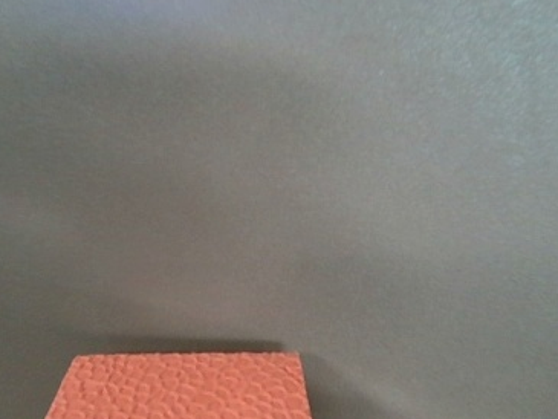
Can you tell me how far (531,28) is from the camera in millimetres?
135

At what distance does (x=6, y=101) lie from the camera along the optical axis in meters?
0.142

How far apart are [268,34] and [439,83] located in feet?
0.130

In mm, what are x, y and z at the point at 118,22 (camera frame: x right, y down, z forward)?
(-37, -43, 137)

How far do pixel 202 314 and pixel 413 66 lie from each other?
0.078 meters

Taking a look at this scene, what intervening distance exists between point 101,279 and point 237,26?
0.071 meters

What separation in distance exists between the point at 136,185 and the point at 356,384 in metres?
0.078

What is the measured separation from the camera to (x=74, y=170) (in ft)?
0.477

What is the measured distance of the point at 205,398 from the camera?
129 millimetres

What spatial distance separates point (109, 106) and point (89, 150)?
12mm

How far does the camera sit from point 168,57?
0.139m

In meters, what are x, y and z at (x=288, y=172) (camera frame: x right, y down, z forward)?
(0.002, -0.009, 0.144)

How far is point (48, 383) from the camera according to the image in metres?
0.160

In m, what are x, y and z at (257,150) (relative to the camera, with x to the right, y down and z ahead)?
(-0.005, -0.014, 0.143)

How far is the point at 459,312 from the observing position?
151mm

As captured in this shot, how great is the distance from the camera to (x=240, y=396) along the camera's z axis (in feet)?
0.429

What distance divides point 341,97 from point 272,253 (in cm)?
4.1

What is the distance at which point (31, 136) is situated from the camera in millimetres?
144
